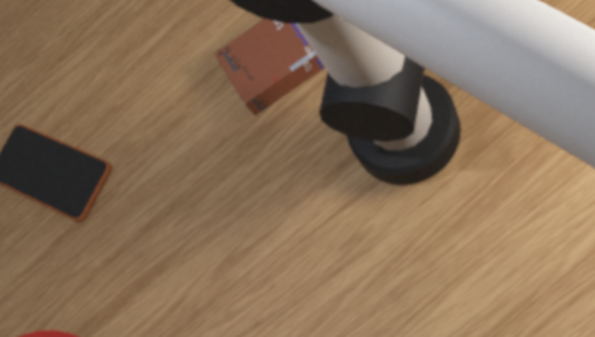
**Question:** The spot at pixel (105, 169): more than 67 inches from the lens or not? Answer in JSON.
**Answer:** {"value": false}

**Question:** Looking at this photo, what's the depth of the box at pixel (267, 62)? Use inches. No need to be exact. Answer in JSON.
**Answer:** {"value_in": 30}

**Question:** What's the distance to the spot at pixel (282, 70) from the camera position? Use inches. No need to be exact. Answer in JSON.
**Answer:** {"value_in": 30}

**Question:** What depth does the camera see the spot at pixel (397, 309) at? Use inches. No need to be exact. Answer in JSON.
**Answer:** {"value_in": 26}

**Question:** For my depth test, please say which of the spot at pixel (493, 48) and the phone at pixel (50, 172) is the farther object. Answer in JSON.
**Answer:** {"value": "phone at pixel (50, 172)"}

**Question:** depth of the spot at pixel (140, 186)
Use inches. No need to be exact. Answer in JSON.
**Answer:** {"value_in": 31}

